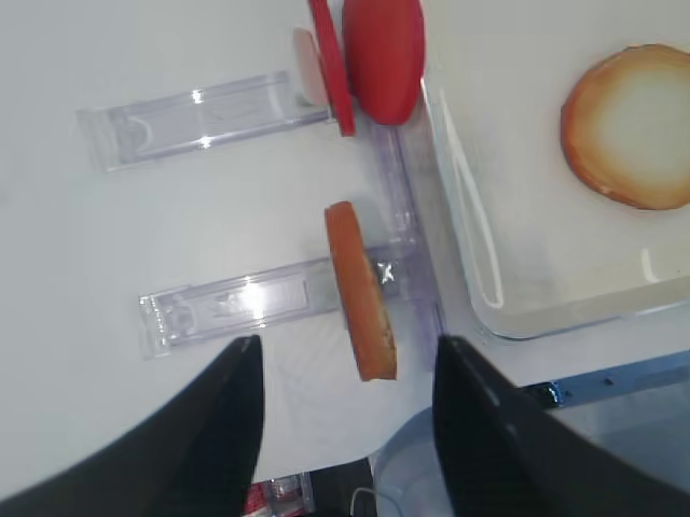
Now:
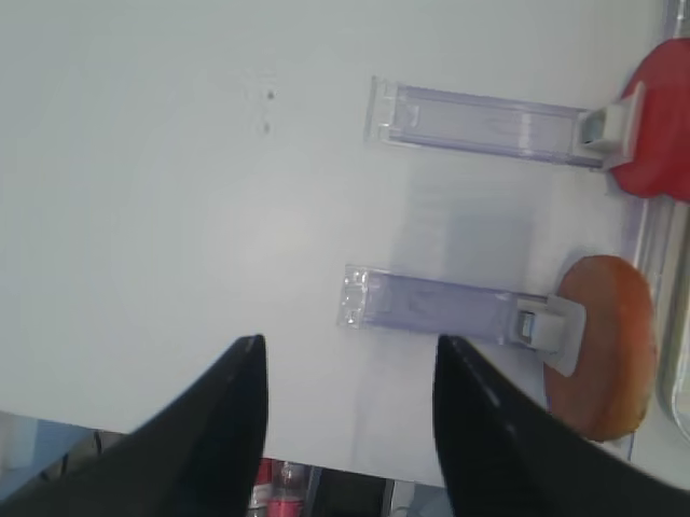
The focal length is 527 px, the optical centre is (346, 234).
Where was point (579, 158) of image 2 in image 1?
[308, 116]
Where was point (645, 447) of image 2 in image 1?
hidden
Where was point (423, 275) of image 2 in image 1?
[211, 280]
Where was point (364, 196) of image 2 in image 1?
[124, 228]
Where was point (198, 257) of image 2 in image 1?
out of view
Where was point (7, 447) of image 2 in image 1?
out of view
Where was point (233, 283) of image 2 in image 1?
[32, 362]
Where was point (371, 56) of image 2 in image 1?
[73, 91]
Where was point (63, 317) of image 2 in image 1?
out of view
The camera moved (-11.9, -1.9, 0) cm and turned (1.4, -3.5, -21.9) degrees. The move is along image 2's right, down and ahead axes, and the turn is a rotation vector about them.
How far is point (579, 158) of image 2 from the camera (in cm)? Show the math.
Same point in image 1: (308, 116)
Lens distortion: small
Without the rotation = (308, 116) rotated by (-1.4, 3.5, 21.9) degrees = (384, 130)
Disparity in x = 384 − 579 = -195 px
Pixels from centre = 384 − 346 = 38 px
Depth = (focal length × move right − pixels from centre × move ahead) / disparity = (527 × (-11.9) − 38 × 0) / (-195) = (-6271.3 − 0) / (-195) = -6271.3 / (-195) = 32.2 cm
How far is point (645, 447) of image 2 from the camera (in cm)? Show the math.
Same point in image 1: hidden, so can't triangulate
Depth ≈ 32.7 cm
